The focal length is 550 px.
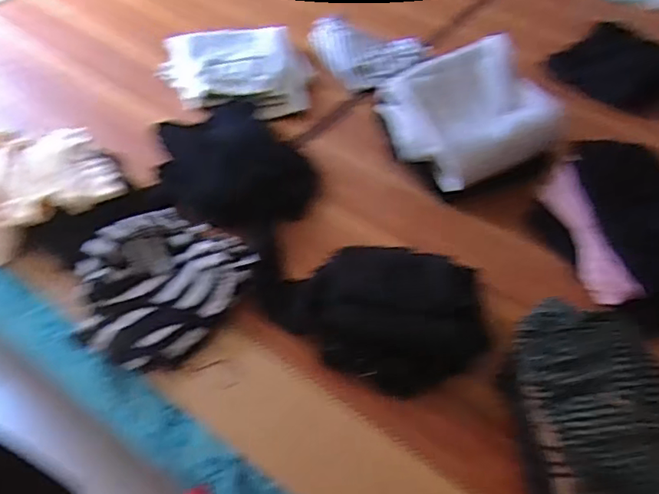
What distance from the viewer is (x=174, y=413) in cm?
64.7

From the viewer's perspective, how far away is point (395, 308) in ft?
2.348

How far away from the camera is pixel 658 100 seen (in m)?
1.134

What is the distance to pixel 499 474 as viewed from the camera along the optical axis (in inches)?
24.42

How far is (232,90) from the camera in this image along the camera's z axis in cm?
102.2

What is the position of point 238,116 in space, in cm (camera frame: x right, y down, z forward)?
(-16.4, -23.5, 100.5)

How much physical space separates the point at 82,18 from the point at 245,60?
510mm

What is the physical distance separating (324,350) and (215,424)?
0.160 meters

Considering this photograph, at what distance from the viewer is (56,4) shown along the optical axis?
52.22 inches

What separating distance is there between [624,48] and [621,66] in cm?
8.2

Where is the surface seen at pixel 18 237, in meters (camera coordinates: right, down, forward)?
(-0.420, -0.013, 0.753)

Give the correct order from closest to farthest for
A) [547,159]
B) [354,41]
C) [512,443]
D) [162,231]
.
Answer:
1. [512,443]
2. [162,231]
3. [547,159]
4. [354,41]

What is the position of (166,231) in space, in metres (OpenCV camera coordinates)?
(-0.223, -0.021, 0.761)

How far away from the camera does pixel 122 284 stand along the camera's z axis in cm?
70.2

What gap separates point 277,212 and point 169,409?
1.118 ft

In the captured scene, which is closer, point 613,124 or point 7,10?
point 613,124

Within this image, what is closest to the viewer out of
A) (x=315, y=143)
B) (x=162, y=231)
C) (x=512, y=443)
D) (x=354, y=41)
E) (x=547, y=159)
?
(x=512, y=443)

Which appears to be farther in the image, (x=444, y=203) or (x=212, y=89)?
(x=212, y=89)

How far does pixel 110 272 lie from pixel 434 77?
2.064ft

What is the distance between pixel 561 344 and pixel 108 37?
1.202 meters

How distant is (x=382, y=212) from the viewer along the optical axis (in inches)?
35.96

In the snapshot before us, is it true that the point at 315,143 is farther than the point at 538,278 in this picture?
Yes

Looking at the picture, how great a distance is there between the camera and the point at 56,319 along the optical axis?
729 mm
